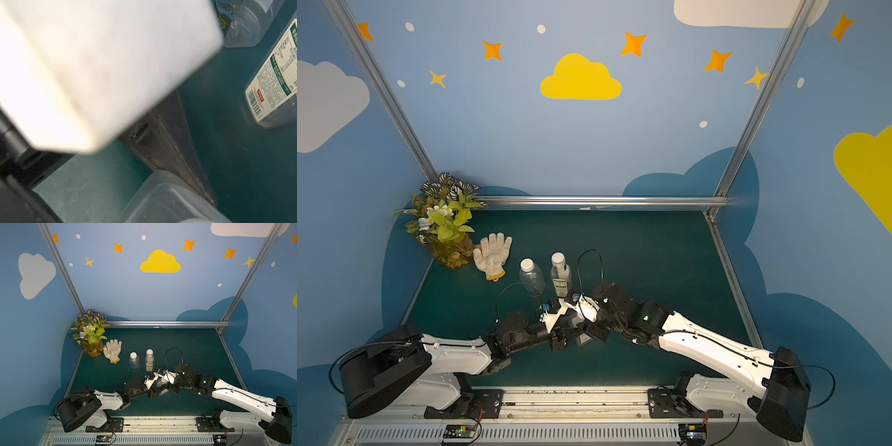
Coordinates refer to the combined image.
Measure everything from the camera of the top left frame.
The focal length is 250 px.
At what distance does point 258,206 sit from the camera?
0.244 metres

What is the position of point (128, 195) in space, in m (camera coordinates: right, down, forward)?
(-0.019, 0.080, 0.254)

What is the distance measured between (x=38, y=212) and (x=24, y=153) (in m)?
0.019

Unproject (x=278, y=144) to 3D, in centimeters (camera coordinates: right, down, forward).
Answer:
(15.0, 3.5, 26.7)

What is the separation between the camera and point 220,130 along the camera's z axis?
27.4 cm

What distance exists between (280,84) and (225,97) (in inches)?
3.22

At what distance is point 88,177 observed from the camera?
262 mm

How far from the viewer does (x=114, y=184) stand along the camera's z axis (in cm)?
25.9

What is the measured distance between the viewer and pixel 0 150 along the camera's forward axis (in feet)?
0.306

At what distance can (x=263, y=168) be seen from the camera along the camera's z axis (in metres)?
0.257

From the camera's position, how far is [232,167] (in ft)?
0.850

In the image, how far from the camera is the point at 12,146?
0.089 metres

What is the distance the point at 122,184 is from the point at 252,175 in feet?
0.463
